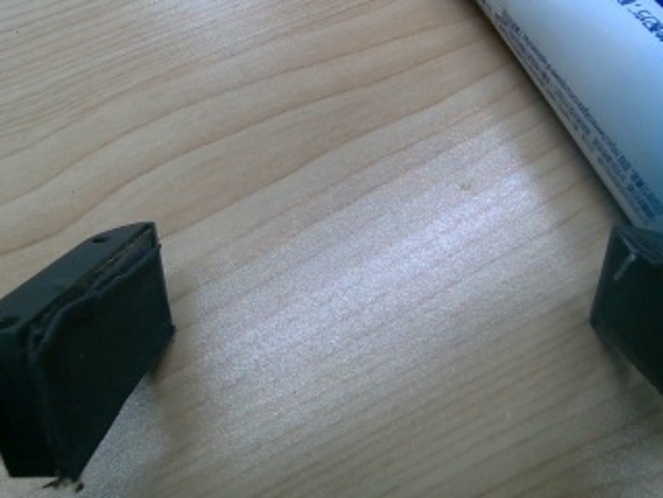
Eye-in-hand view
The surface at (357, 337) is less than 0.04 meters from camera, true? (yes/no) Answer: no
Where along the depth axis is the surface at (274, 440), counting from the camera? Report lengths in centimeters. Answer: That's 9.1 centimeters.
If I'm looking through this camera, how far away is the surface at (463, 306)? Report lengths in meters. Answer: It's 0.100 meters away.
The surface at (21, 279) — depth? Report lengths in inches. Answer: 4.2 inches or so.
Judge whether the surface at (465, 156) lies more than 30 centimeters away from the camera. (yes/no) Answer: no
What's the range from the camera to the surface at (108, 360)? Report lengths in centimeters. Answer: Roughly 7.2 centimeters.
